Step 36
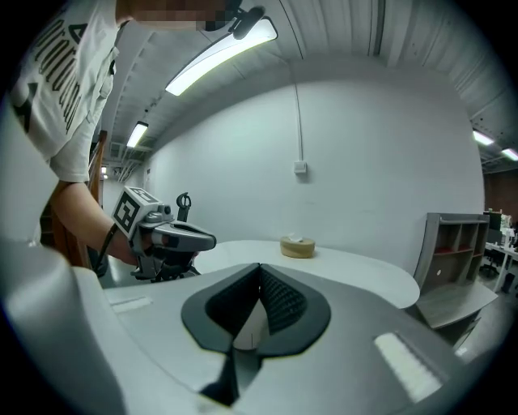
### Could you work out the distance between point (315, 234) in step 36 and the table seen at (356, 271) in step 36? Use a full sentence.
The estimated distance from the table seen at (356, 271) in step 36 to point (315, 234) in step 36 is 40.0 cm.

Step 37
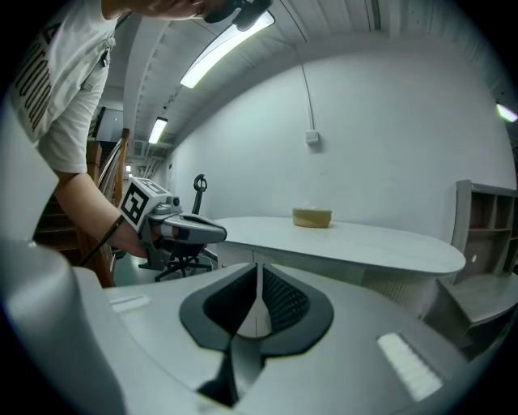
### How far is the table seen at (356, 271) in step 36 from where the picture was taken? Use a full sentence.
The estimated depth of the table seen at (356, 271) in step 36 from the camera is 47.8 cm.

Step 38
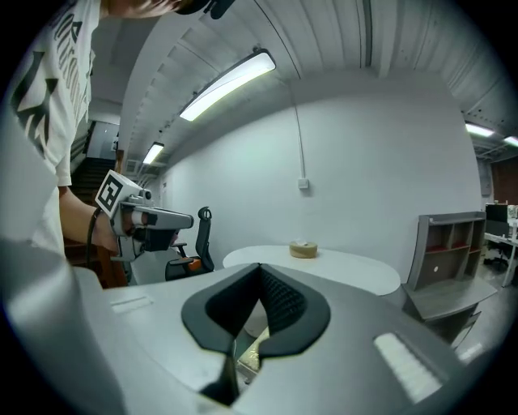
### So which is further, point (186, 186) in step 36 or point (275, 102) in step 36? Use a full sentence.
Given point (186, 186) in step 36 and point (275, 102) in step 36, the farther one from the lens is point (186, 186) in step 36.

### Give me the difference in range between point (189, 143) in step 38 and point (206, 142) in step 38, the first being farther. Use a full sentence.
The depth gap between point (206, 142) in step 38 and the farther point (189, 143) in step 38 is 32.2 cm.

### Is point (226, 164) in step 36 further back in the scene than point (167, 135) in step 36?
No.

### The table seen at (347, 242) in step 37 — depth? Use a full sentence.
The table seen at (347, 242) in step 37 has a depth from the camera of 38.1 cm.

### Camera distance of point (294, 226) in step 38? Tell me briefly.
The scene depth at point (294, 226) in step 38 is 113.5 cm.

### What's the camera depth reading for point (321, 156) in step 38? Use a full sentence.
Relative to the camera, point (321, 156) in step 38 sits at a depth of 99.3 cm.

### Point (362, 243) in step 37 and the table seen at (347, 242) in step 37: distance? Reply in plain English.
Straight-line distance, point (362, 243) in step 37 to the table seen at (347, 242) in step 37: 5.9 cm.

